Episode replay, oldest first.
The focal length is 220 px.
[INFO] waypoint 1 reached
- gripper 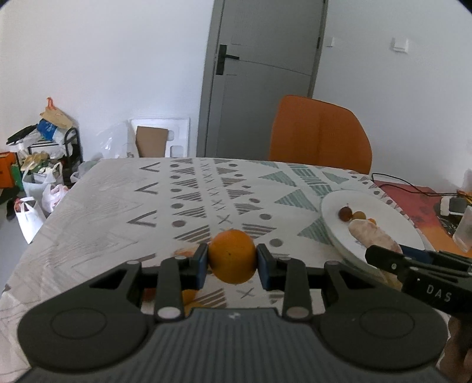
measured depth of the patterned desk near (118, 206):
310 millimeters
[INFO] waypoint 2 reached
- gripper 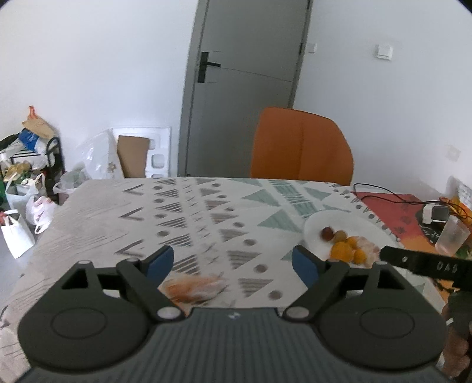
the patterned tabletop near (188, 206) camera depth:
402 millimeters
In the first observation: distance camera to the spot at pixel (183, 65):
1350 millimeters
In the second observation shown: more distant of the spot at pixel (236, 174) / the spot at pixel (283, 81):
the spot at pixel (236, 174)
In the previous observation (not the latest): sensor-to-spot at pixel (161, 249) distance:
253 millimeters
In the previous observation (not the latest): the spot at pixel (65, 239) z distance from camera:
229 millimeters
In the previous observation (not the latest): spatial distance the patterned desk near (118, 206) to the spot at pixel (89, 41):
1676 millimeters
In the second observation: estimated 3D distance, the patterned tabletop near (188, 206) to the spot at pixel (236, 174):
1516 millimeters
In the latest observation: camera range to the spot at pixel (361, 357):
37 millimeters
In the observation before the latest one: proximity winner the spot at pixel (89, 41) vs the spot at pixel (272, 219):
the spot at pixel (272, 219)
